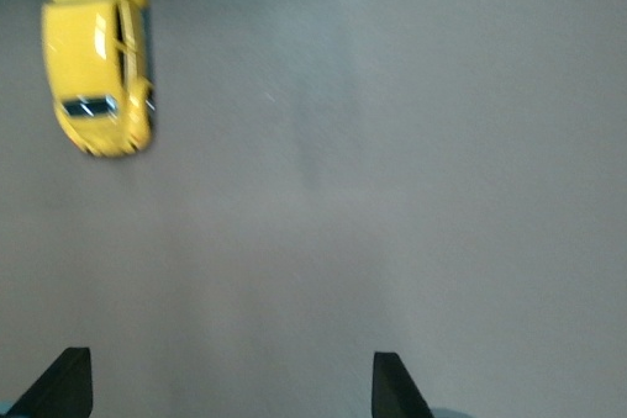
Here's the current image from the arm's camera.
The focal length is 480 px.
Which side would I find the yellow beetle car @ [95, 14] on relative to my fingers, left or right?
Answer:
That's left.
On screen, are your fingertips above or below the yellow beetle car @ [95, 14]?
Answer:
The fingertips appear below the yellow beetle car @ [95, 14] in the shot.
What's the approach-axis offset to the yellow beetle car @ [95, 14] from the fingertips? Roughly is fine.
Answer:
7 cm in the pointing direction.
